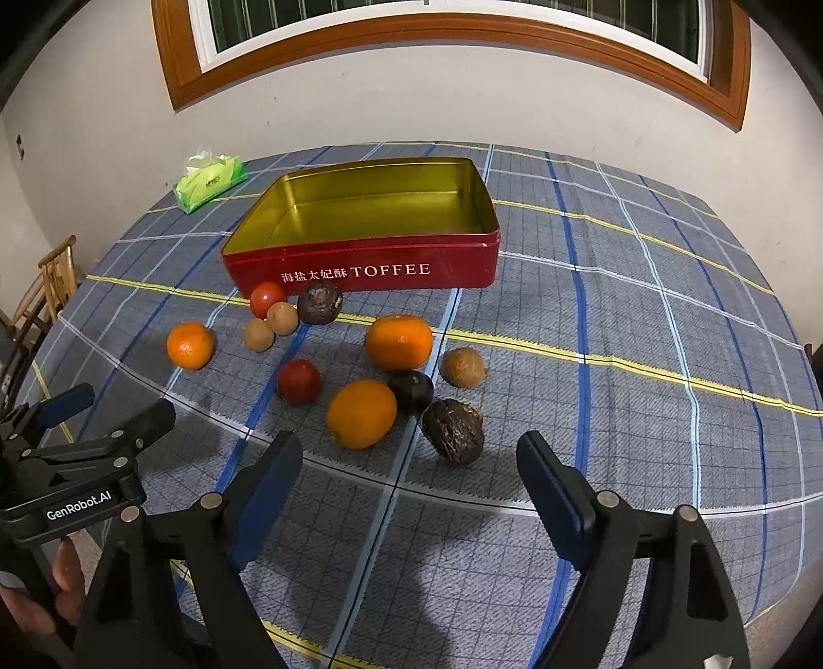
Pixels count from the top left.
Grasp planning: width of the dark wrinkled fruit at column 452, row 426 in cm? 3.2
If you measured straight from the dark wrinkled fruit at column 452, row 426 to the green tissue pack at column 210, row 175 with a ruler, what would you get in cm? 57.7
Which would the camera see as farther away: the green tissue pack or the dark wrinkled fruit at column 452, row 426? green tissue pack
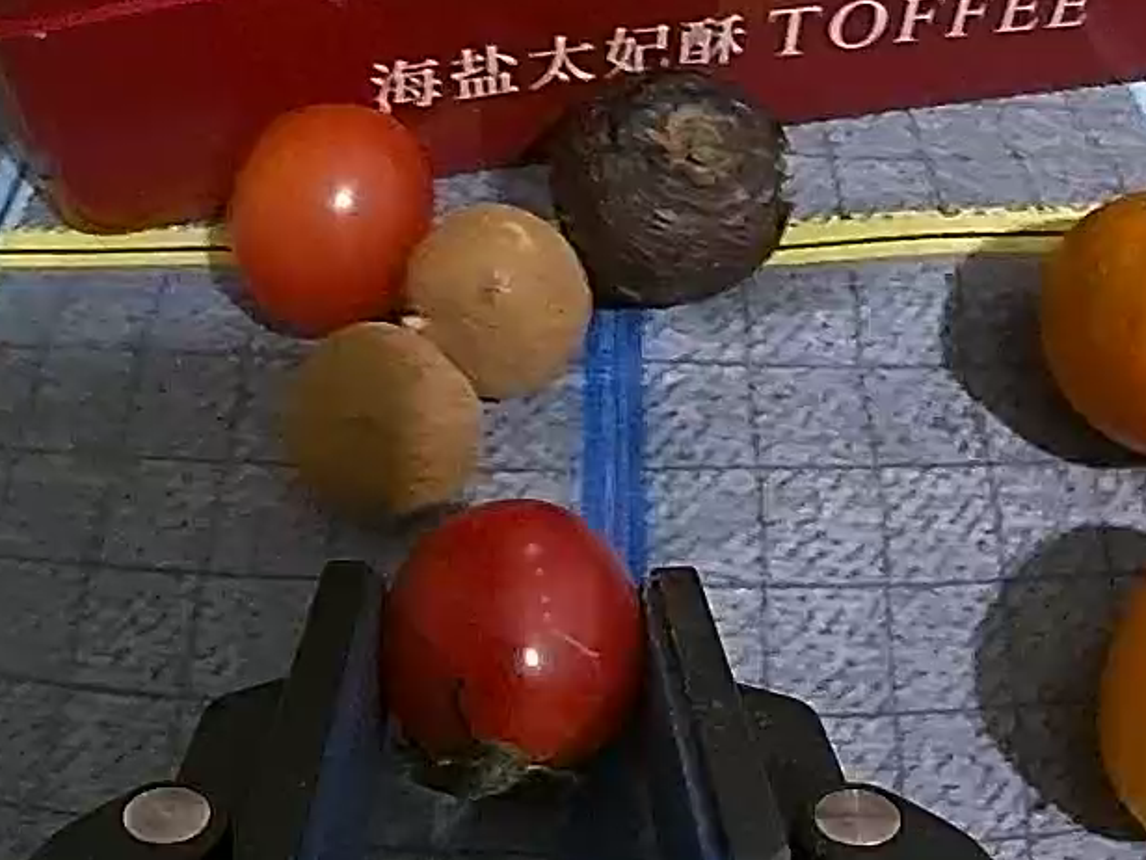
Grasp planning: width of the red tomato at column 337, row 194 in cm? 2.5
If you measured straight from the red tomato at column 337, row 194 to the dark fruit at column 668, row 177 with a ruler, what would you get in cm? 4.4
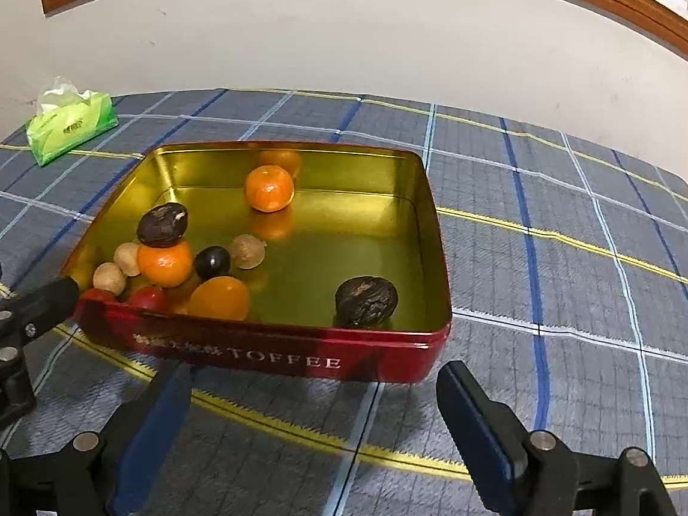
Grasp planning: width of the orange at column 271, row 190 in cm? 4.0
If you measured straight from the green tissue pack at column 70, row 117 to the dark round fruit at column 164, row 225 with a ruler, what would you get in cm? 35.2
